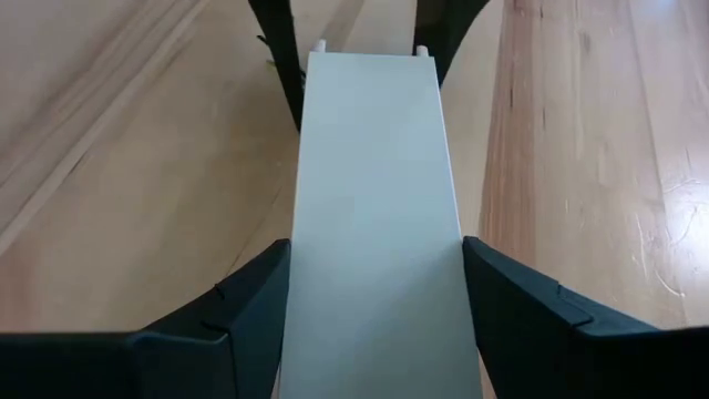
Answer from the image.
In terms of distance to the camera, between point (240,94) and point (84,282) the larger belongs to point (240,94).
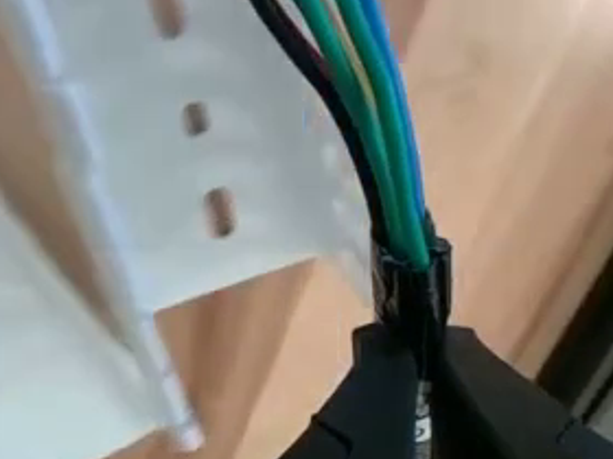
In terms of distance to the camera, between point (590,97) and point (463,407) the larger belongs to point (590,97).
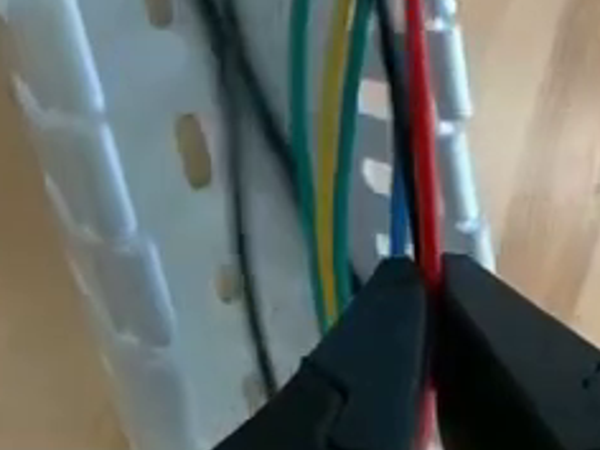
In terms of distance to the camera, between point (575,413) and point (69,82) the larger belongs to point (69,82).
